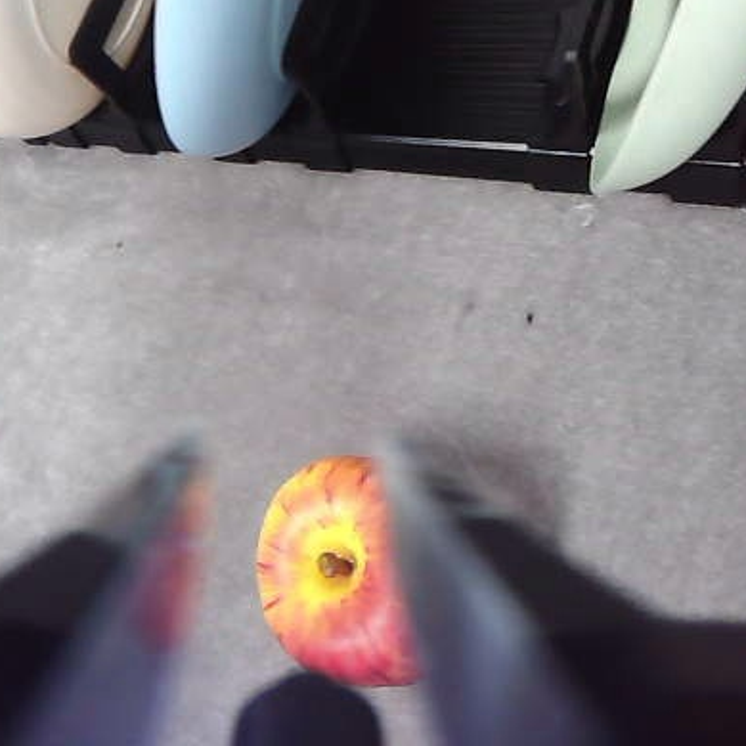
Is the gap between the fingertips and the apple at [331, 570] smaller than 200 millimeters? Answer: Yes
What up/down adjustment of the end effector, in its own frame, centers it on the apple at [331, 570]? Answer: 101 millimeters down
